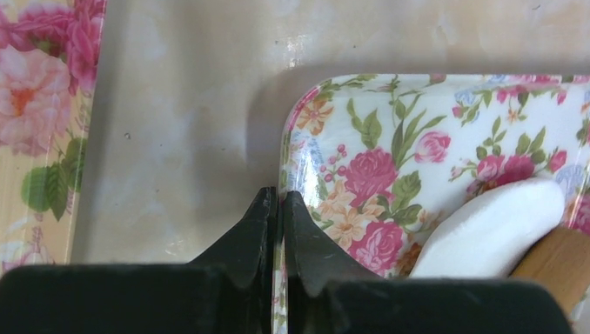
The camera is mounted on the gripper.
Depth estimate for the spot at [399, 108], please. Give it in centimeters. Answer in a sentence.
The depth of the spot at [399, 108] is 16.1 centimeters.

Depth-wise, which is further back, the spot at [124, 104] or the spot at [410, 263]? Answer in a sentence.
Looking at the spot at [124, 104] and the spot at [410, 263], the one further back is the spot at [410, 263].

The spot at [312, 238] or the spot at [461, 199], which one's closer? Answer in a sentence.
Looking at the spot at [461, 199] and the spot at [312, 238], the camera sits closer to the spot at [312, 238].

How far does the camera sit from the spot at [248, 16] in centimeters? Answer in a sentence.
From the viewpoint of this photo, the spot at [248, 16] is 12.7 centimeters away.

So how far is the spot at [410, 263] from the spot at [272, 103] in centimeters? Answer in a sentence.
The vector from the spot at [410, 263] to the spot at [272, 103] has a length of 11.3 centimeters.

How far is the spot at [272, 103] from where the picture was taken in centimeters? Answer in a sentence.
The distance from the camera to the spot at [272, 103] is 14.1 centimeters.

